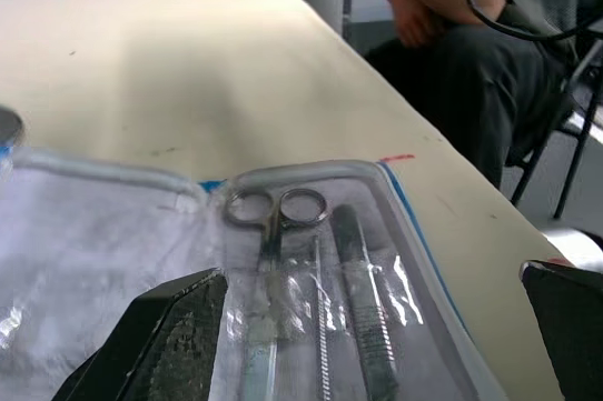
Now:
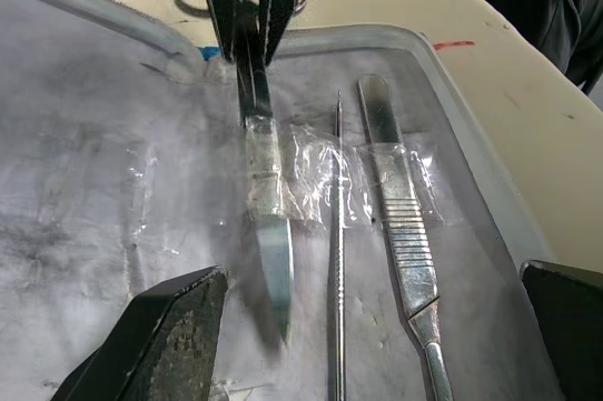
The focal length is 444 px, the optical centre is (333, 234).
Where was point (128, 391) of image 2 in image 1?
on the gripper
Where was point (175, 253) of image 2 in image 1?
out of view
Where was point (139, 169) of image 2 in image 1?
hidden
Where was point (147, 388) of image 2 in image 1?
on the gripper
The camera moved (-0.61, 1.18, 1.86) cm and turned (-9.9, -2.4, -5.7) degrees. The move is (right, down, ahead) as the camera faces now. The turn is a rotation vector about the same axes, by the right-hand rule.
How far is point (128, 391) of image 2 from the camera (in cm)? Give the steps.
Match in image 1: it moves with the camera, so can't triangulate
Estimated depth ≈ 5.7 cm
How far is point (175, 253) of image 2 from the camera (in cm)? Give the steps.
Match in image 1: out of view, so can't triangulate
Estimated depth ≈ 10.8 cm
